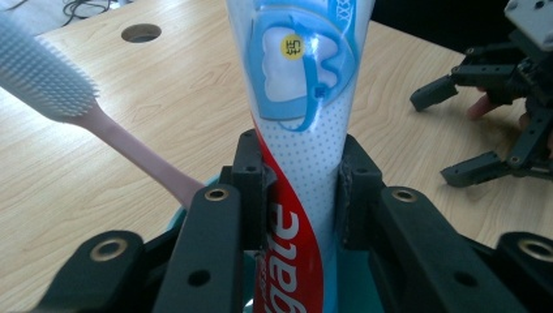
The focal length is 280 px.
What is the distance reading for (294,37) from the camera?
0.228 feet

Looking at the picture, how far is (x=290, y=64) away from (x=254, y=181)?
0.033 m

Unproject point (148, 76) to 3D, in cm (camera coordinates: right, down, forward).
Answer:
(-14.1, -8.8, 30.9)

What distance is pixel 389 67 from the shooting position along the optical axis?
1.137ft

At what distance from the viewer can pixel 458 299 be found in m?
0.046

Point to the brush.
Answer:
(80, 106)

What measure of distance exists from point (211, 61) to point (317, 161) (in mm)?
288

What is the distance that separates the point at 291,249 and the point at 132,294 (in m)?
0.047

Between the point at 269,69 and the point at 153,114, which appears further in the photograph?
the point at 153,114

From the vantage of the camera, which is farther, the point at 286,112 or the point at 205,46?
the point at 205,46

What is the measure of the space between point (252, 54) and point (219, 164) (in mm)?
174

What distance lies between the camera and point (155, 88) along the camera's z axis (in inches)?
11.69

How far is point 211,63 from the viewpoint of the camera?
33.0 cm

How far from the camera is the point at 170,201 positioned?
21.5 centimetres

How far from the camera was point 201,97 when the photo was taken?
29.2cm

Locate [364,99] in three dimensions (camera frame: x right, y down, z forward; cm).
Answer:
(9.5, -6.1, 30.4)

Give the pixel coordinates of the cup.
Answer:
(355, 288)

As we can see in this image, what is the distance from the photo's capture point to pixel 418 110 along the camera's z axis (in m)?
0.294

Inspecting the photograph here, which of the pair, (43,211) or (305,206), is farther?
(43,211)
